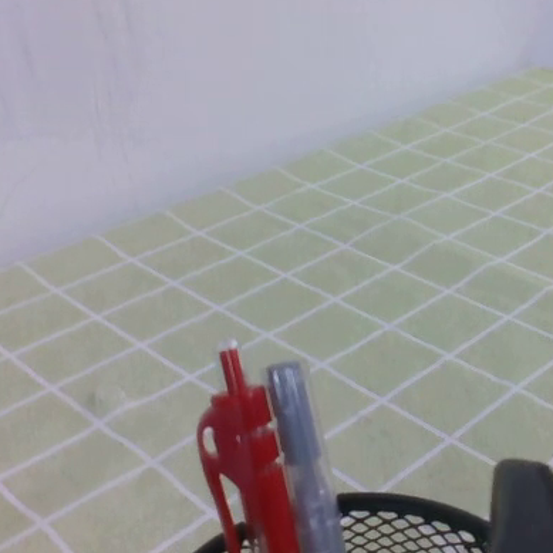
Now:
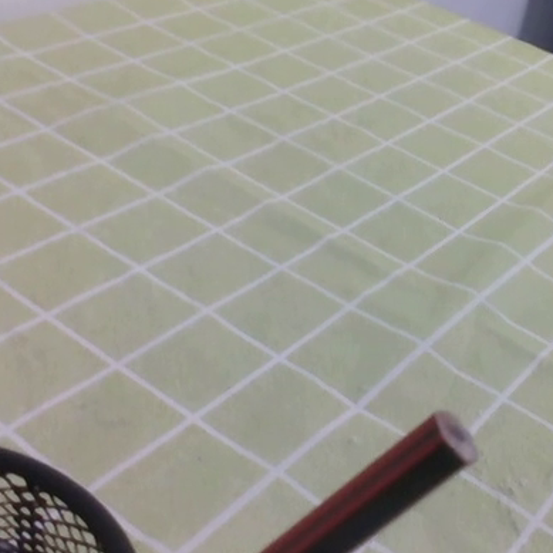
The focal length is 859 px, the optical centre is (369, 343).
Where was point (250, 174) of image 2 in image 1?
[526, 265]
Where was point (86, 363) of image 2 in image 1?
[424, 439]
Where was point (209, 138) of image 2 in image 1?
[482, 238]
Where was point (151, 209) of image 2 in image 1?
[447, 304]
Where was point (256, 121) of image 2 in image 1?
[520, 219]
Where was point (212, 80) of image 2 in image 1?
[473, 188]
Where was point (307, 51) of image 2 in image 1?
[552, 153]
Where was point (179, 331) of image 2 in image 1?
[497, 408]
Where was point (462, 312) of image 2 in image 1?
out of view
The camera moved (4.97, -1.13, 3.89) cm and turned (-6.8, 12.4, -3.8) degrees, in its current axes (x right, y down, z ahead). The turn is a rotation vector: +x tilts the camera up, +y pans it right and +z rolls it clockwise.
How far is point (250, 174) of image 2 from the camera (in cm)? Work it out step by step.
Same point in image 1: (526, 265)
Lens distortion: small
Corrected for the turn = (526, 265) rotated by (6.8, -12.4, 3.8) degrees = (348, 167)
Parallax in x = 348 − 250 = 98 px
Pixels from centre = 348 − 369 = -21 px
Depth = (focal length × move right − pixels from centre × move ahead) ÷ parallax = (859 × 4.97 − (-21) × 3.89) ÷ 98 = (4269.23 − (-81.69)) ÷ 98 = 4350.92 ÷ 98 = 44.4 cm
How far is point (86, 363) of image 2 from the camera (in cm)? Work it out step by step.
Same point in image 1: (424, 439)
Lens distortion: small
Corrected for the turn = (424, 439) rotated by (6.8, -12.4, 3.8) degrees = (234, 334)
Parallax in x = 234 − 86 = 148 px
Pixels from centre = 234 − 369 = -135 px
Depth = (focal length × move right − pixels from centre × move ahead) ÷ parallax = (859 × 4.97 − (-135) × 3.89) ÷ 148 = (4269.23 − (-525.15)) ÷ 148 = 4794.38 ÷ 148 = 32.4 cm
